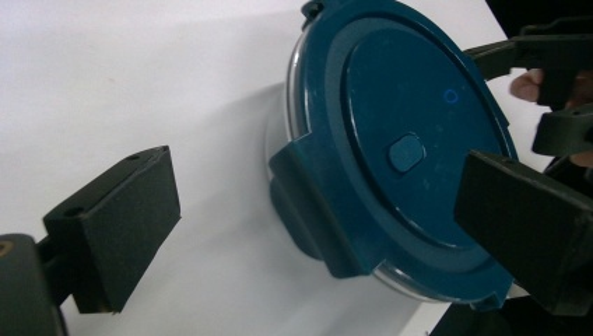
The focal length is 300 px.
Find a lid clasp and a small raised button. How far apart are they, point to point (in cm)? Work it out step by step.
Lid clasp: pixel (308, 203), depth ≈ 10.4 cm
Small raised button: pixel (406, 151), depth ≈ 12.2 cm
Offset in the image plane ≈ 4.4 cm
Depth offset = 12.2 - 10.4 = 1.8 cm
Total distance = sqrt(offset in the image plane^2 + depth offset^2) = sqrt(4.4^2 + 1.8^2) = 4.8 cm
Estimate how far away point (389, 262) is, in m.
0.103
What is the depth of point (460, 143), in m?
0.147
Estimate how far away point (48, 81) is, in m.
0.127
